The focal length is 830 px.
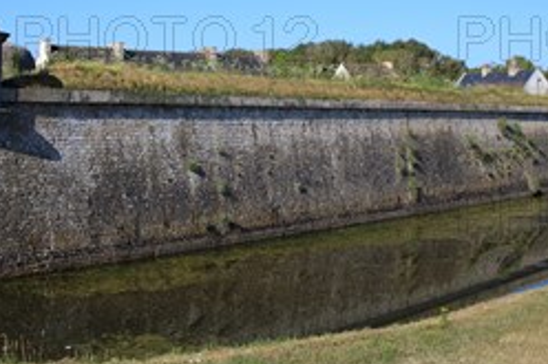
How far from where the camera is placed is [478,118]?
31641 millimetres

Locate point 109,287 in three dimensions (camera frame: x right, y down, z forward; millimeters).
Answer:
(-2940, 1872, 14972)

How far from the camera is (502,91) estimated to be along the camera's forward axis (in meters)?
39.0

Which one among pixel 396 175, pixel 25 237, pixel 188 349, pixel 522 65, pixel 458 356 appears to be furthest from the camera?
pixel 522 65

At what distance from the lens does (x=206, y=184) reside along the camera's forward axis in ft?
63.8

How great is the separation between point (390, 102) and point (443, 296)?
38.7 feet

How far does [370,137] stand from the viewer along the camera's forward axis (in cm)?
2523

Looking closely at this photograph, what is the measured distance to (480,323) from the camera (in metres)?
10.9

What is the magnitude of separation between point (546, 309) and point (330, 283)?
5.30 m

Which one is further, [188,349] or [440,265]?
[440,265]

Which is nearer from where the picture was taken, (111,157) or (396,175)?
(111,157)

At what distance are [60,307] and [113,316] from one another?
1.02 m

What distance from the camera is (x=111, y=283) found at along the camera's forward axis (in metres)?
15.3

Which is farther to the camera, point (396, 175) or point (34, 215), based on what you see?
point (396, 175)

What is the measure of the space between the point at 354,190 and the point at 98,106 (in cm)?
910

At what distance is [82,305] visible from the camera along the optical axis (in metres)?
13.7

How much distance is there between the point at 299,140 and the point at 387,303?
8.48 meters

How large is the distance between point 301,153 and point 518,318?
1193 centimetres

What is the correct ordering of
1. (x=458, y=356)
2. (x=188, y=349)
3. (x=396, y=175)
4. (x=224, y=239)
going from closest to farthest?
1. (x=458, y=356)
2. (x=188, y=349)
3. (x=224, y=239)
4. (x=396, y=175)

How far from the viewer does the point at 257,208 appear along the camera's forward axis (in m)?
20.5

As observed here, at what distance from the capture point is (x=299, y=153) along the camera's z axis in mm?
22348

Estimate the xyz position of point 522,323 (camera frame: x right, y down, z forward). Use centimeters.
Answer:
(305, 172, 1069)

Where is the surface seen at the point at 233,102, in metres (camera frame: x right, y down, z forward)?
(-1.01, -1.97, 20.43)
